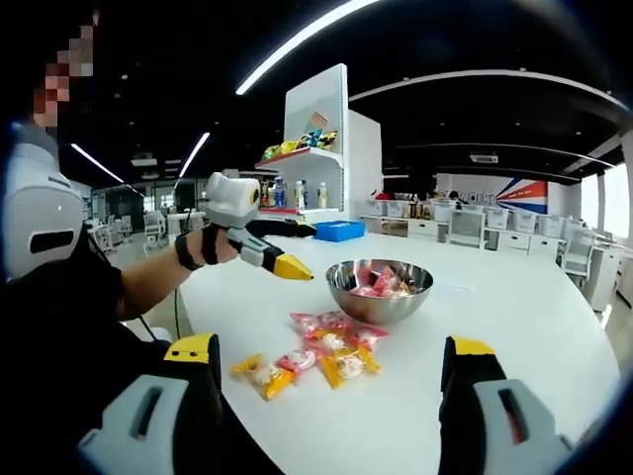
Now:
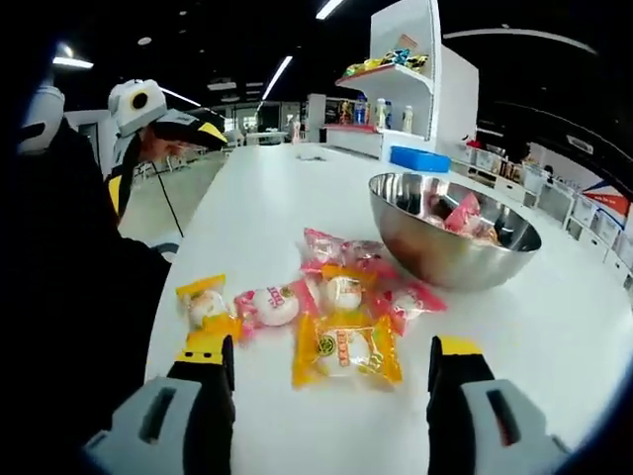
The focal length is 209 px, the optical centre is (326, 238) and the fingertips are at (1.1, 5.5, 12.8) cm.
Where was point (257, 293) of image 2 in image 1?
[290, 355]
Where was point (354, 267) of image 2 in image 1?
[331, 328]
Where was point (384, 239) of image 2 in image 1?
[342, 309]
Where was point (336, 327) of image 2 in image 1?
[339, 357]
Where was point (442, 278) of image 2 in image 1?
[380, 320]
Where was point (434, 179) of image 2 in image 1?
[361, 261]
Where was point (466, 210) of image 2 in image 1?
[385, 276]
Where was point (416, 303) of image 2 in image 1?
[372, 335]
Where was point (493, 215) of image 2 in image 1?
[402, 274]
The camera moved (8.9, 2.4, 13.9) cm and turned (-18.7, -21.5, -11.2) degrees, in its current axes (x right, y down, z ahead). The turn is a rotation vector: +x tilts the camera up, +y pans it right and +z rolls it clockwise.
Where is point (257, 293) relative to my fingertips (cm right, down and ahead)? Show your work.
Match in image 1: (290, 355)
Lens distortion: too large to triangulate
Depth by eye ~ 15.9 cm
Right of the camera ~ -5.5 cm
Down from the camera ~ 4.5 cm
Offset = (right, down, depth) - fingertips = (-5.5, 4.5, 15.9) - (1.1, 5.5, 12.8) = (-6.6, -1.0, 3.1) cm
Between the fingers? no
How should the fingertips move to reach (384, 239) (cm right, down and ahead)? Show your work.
Match in image 1: (342, 309)
Lens distortion: small
Without the rotation = (342, 309) rotated by (18.7, 21.5, 11.2) degrees = (415, 251)
Shift in x = 415 - 384 = 31 px
Pixels from centre = 415 - 326 = 89 px
Depth = (focal length * move right - pixels from centre * move ahead) / shift = (209 * 8.9 - 89 * 13.9) / 31 = (1860.1 - 1237.1) / 31 = 623 / 31 = 20.1 cm
Right of the camera ~ 5.7 cm
Down from the camera ~ 0.2 cm
Offset = (right, down, depth) - fingertips = (5.7, 0.2, 20.1) - (1.1, 5.5, 12.8) = (4.6, -5.3, 7.3) cm
Between the fingers? no
